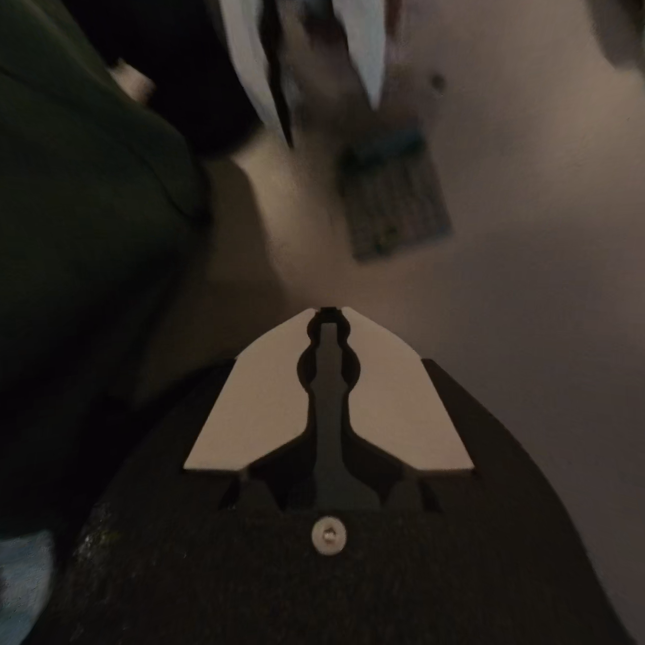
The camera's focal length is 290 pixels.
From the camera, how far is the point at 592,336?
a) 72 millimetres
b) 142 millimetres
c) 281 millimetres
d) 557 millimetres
b
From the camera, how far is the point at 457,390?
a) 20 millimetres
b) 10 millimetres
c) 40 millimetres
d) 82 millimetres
d
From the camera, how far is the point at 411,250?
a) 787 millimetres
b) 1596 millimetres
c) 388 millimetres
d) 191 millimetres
d
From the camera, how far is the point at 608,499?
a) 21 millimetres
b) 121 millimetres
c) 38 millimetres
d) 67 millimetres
b
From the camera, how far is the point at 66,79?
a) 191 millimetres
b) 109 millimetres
a
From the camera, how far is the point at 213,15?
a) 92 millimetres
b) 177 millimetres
b
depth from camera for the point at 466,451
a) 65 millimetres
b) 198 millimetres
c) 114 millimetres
a
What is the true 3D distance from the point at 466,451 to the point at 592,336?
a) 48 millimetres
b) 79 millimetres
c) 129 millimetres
c
